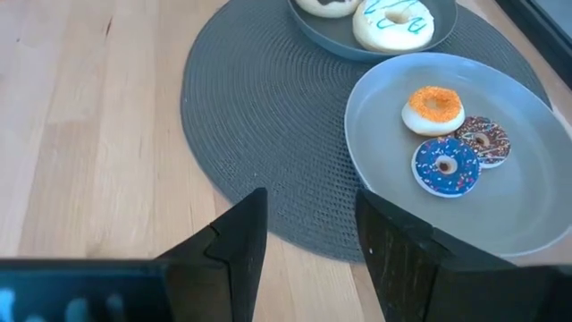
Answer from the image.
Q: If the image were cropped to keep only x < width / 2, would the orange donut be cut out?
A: Yes.
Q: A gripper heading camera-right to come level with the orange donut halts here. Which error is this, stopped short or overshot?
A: Stopped short.
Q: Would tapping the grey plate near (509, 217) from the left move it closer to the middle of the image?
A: No.
